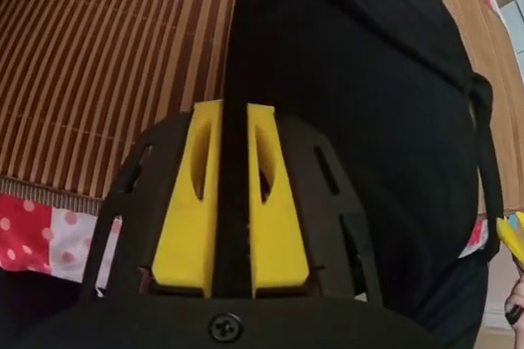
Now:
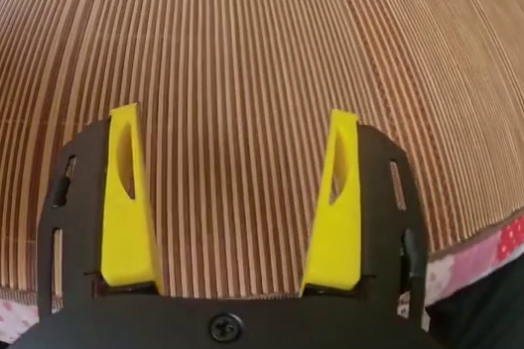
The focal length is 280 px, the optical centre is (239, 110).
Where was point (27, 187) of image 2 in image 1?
[157, 88]
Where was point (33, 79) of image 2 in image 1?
out of view
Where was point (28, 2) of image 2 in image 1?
out of view
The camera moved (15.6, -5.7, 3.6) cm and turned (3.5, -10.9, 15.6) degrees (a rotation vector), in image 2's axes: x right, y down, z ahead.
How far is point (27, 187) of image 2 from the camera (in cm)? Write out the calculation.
Same point in image 1: (157, 88)
Lens distortion: too large to triangulate
Estimated depth: about 19.3 cm
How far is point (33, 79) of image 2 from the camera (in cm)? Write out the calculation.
Same point in image 1: out of view, so can't triangulate
Estimated depth: about 23.1 cm
